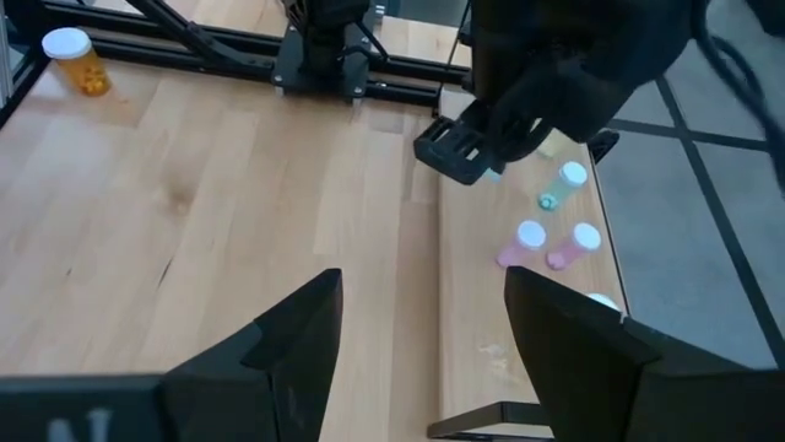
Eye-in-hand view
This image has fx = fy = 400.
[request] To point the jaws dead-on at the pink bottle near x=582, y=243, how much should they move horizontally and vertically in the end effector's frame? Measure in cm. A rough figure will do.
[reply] 17 to the right; 10 down
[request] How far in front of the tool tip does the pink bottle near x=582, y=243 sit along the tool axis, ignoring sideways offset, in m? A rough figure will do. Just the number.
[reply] 0.24
